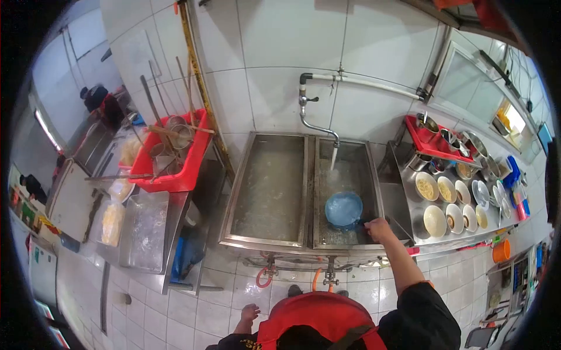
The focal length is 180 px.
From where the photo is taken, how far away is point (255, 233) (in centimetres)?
67.2

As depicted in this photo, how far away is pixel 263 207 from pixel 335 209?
0.303 meters

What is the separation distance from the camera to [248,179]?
797 mm

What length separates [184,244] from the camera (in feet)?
2.856

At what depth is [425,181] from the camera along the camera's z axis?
26.94 inches

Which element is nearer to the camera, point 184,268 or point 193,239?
point 184,268

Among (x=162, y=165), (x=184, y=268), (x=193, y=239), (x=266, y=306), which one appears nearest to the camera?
(x=162, y=165)

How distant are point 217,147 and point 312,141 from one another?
0.552 metres

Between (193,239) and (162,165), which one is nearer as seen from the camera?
(162,165)

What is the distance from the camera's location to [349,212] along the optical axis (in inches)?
28.52

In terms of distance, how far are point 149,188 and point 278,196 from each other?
570 mm

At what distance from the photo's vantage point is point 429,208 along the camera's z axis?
0.588 metres

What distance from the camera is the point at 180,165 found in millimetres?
596

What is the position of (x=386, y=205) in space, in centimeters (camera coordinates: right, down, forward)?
(56.4, 12.9, 87.6)

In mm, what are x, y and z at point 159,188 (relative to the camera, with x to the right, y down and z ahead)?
(-509, 27, 605)

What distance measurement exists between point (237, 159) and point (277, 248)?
0.736m

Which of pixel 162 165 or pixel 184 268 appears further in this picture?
pixel 184 268

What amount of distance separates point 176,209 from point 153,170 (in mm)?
236

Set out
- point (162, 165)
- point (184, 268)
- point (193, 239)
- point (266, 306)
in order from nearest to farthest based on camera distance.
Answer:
point (162, 165) < point (184, 268) < point (193, 239) < point (266, 306)

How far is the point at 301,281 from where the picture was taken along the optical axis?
1.231 meters

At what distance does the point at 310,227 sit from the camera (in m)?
0.658

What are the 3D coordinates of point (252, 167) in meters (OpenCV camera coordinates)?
(-0.150, -0.068, 0.827)

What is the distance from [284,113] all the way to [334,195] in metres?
0.460
